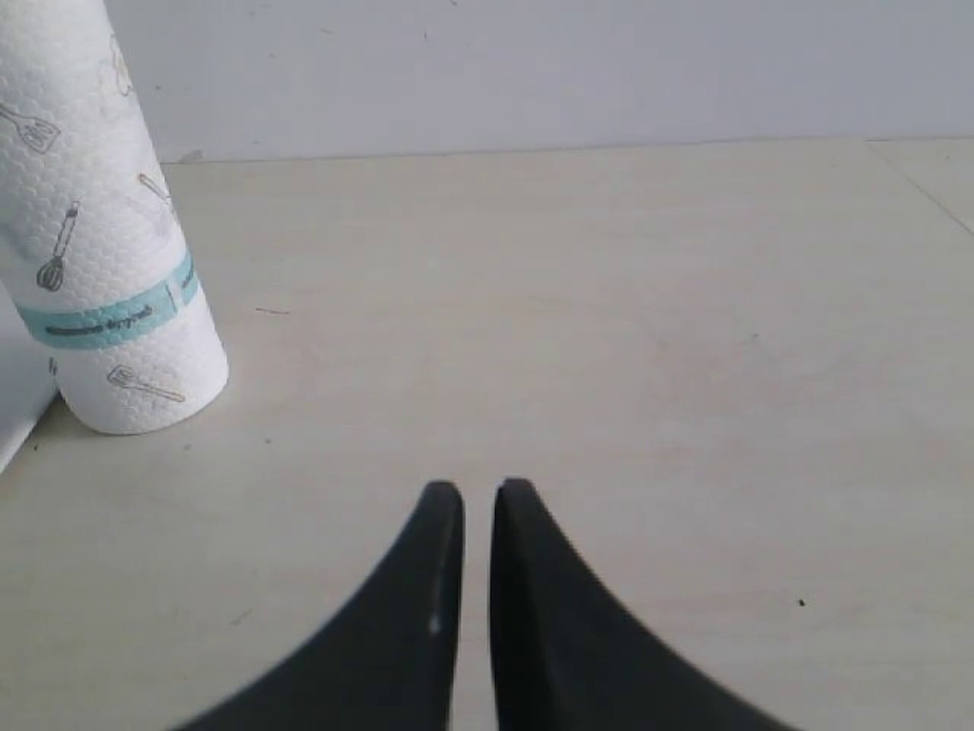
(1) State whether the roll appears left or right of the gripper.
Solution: left
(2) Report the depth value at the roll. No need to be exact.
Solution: 13 inches
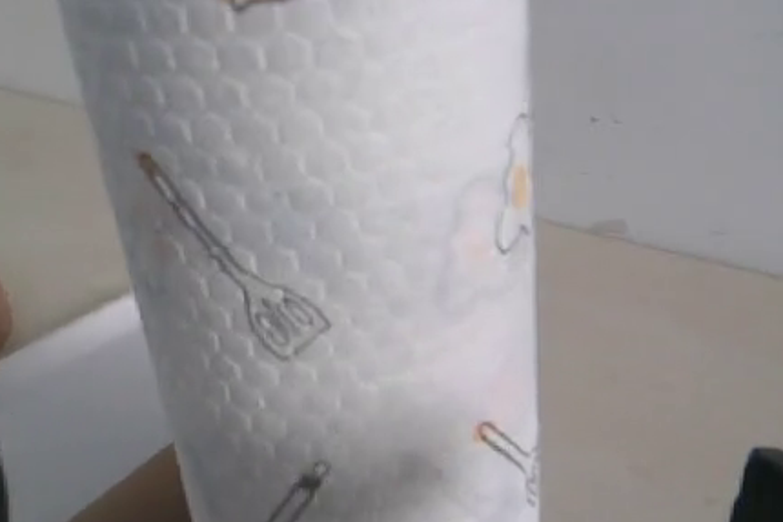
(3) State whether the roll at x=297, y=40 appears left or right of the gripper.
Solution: left
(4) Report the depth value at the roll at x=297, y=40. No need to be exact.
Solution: 5 inches
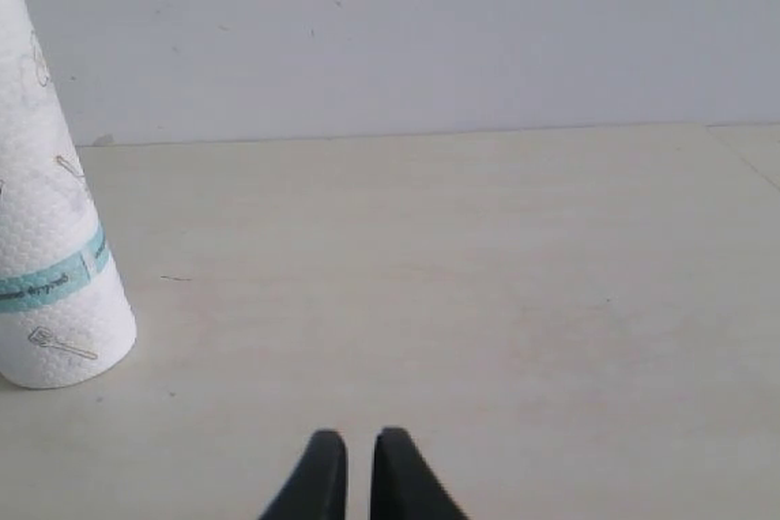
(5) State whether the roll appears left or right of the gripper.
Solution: left
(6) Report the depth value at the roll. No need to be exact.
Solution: 13 inches
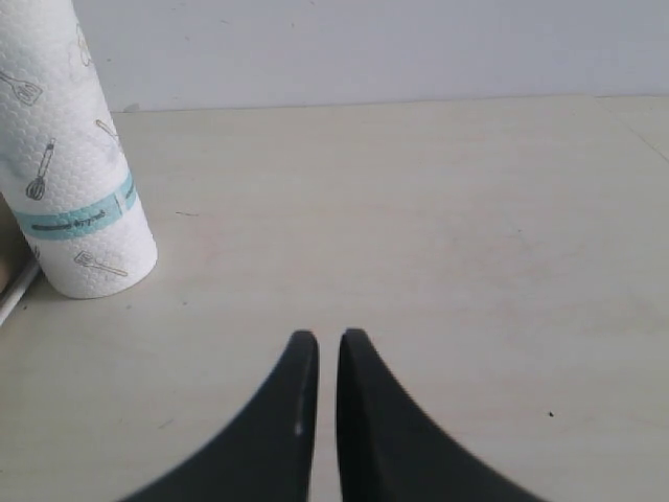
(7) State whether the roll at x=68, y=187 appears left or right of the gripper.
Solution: left
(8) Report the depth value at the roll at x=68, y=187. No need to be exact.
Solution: 13 inches
